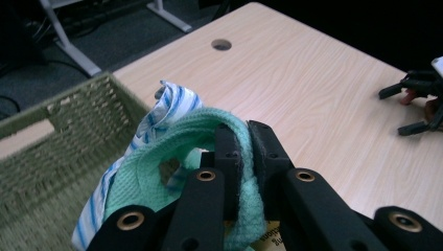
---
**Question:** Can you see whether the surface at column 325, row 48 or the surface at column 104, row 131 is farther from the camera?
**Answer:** the surface at column 325, row 48

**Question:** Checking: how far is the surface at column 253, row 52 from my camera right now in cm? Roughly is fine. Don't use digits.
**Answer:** fifty-four centimetres

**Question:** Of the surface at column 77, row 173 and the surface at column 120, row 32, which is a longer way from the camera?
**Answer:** the surface at column 120, row 32

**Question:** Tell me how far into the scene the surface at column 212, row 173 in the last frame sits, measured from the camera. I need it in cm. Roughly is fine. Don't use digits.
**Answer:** seven centimetres

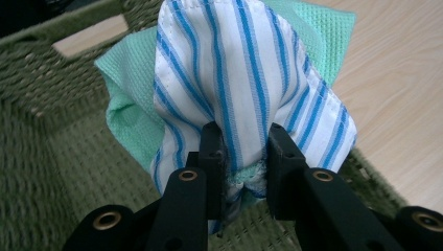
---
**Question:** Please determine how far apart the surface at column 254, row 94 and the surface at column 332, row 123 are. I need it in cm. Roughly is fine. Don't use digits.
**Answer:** five centimetres

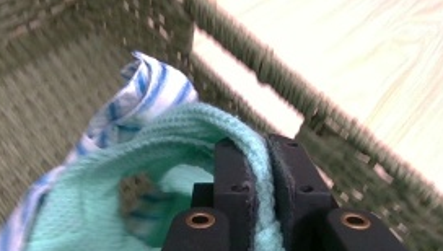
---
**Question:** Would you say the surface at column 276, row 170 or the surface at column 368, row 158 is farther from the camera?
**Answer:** the surface at column 368, row 158

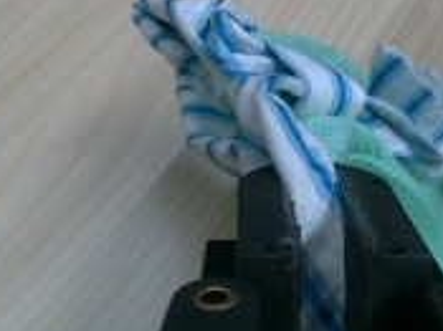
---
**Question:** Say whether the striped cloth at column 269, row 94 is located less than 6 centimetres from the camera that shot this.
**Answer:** no

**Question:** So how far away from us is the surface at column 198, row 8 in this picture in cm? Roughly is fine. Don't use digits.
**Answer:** fourteen centimetres

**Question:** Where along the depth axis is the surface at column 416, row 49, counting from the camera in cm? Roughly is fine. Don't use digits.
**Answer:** twenty-seven centimetres

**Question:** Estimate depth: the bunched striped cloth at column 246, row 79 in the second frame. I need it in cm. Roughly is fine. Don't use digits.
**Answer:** nine centimetres

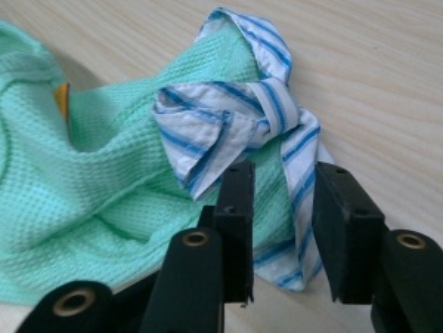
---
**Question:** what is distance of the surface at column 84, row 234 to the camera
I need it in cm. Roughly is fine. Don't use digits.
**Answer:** thirteen centimetres

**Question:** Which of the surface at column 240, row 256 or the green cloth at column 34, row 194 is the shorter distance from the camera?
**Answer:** the surface at column 240, row 256

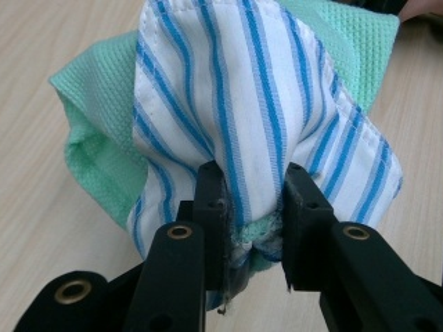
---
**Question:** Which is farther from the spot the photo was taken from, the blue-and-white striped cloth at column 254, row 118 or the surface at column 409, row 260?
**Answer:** the surface at column 409, row 260

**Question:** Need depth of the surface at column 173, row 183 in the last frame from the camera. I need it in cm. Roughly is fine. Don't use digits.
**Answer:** twelve centimetres

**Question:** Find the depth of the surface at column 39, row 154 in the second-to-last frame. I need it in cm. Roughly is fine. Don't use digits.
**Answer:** thirteen centimetres

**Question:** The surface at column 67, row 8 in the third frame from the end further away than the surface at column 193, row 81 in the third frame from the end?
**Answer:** yes

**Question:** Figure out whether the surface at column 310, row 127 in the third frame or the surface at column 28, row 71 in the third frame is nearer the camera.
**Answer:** the surface at column 310, row 127 in the third frame

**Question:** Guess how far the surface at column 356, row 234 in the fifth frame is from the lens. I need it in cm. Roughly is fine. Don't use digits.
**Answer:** seven centimetres

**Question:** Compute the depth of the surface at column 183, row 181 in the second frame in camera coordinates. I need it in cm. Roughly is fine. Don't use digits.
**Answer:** seven centimetres

